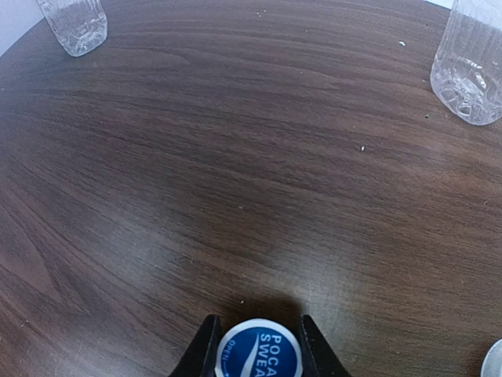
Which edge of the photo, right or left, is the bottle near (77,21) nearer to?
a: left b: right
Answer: a
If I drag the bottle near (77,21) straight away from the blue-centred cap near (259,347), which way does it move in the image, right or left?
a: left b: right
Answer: a
